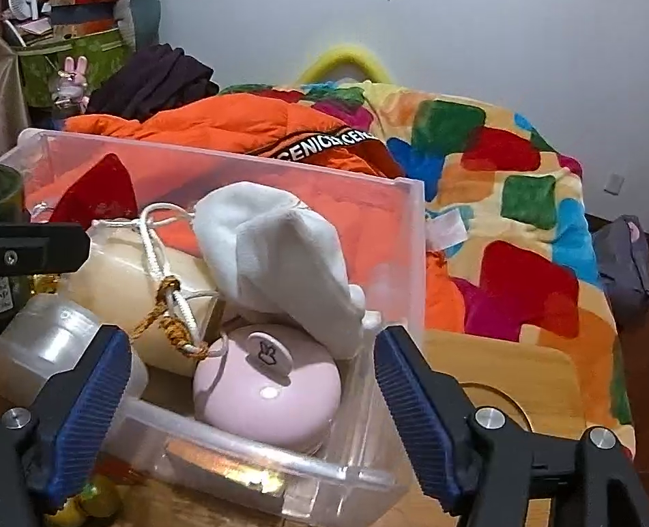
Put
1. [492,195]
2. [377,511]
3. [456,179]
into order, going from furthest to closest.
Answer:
1. [456,179]
2. [492,195]
3. [377,511]

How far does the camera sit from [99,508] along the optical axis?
13.0 centimetres

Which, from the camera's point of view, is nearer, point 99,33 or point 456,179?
point 456,179

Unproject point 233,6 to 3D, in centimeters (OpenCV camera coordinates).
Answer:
(-35.1, -108.6, 151.8)

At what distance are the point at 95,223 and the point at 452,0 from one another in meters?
1.66

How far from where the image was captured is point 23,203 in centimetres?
12.8

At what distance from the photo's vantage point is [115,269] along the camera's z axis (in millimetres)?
159

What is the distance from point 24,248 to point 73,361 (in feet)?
0.14

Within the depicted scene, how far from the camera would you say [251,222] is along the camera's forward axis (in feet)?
0.50

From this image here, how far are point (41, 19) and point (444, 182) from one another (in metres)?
1.82

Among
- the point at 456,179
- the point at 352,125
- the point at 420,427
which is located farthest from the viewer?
the point at 352,125

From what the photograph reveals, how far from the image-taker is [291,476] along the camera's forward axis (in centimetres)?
10.9

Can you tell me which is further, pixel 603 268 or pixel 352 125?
pixel 603 268

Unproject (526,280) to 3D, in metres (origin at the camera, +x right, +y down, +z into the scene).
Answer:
(0.274, 0.027, 0.524)

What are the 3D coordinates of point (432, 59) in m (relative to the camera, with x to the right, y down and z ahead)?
(0.462, -0.797, 1.517)

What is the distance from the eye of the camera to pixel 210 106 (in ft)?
1.22

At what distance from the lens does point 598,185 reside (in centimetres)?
164.8

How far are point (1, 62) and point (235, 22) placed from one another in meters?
1.08

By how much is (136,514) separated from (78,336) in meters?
0.08

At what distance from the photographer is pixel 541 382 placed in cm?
22.5

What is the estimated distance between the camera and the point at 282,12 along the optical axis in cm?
150.8

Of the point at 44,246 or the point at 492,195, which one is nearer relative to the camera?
the point at 44,246

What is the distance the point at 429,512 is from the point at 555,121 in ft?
5.93
